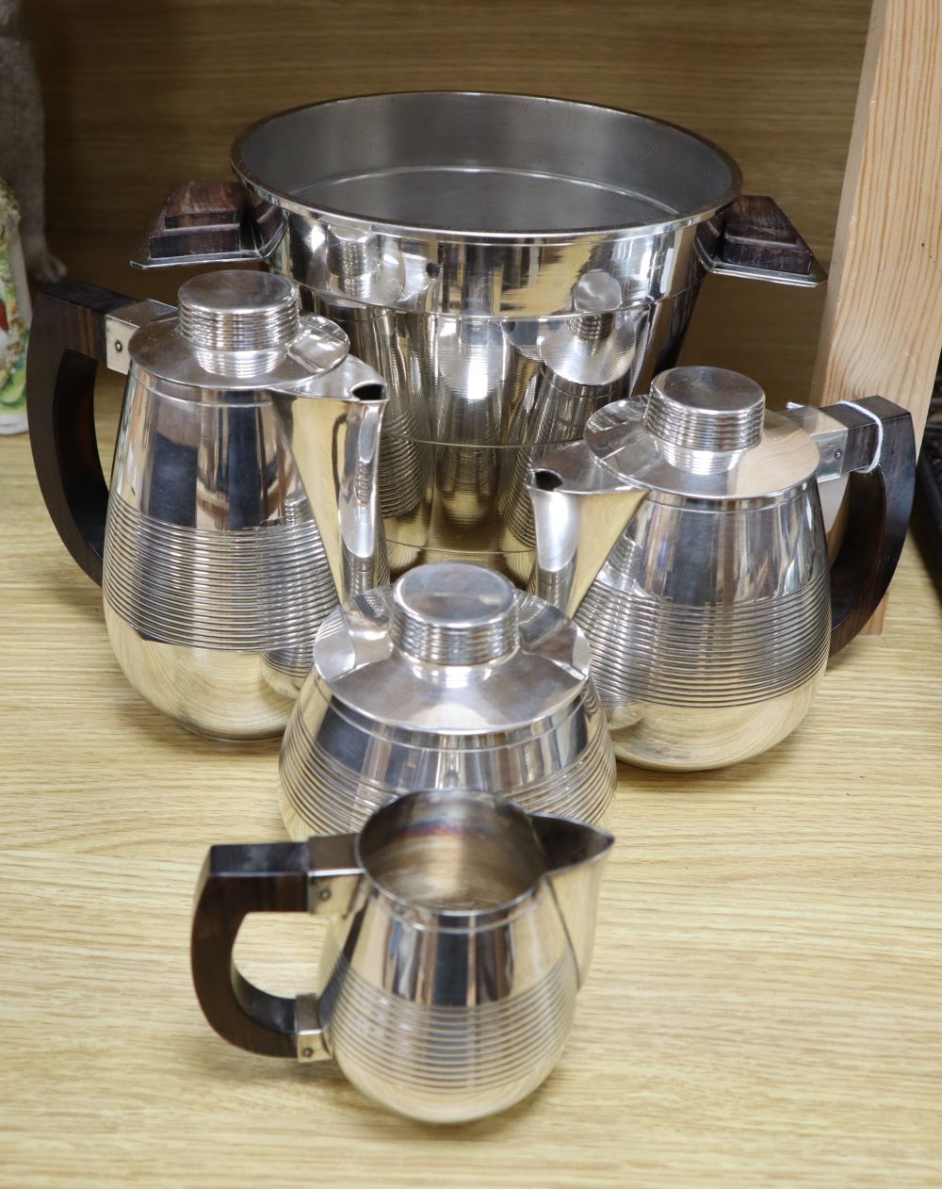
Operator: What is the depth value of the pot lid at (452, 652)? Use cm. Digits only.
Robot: 69.6
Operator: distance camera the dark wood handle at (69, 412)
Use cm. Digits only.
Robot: 87.2
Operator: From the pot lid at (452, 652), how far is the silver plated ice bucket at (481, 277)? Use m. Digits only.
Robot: 0.172
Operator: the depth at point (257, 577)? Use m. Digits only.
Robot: 0.784
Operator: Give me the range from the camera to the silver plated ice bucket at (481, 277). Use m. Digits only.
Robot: 0.797
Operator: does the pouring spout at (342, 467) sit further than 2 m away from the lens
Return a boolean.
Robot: false
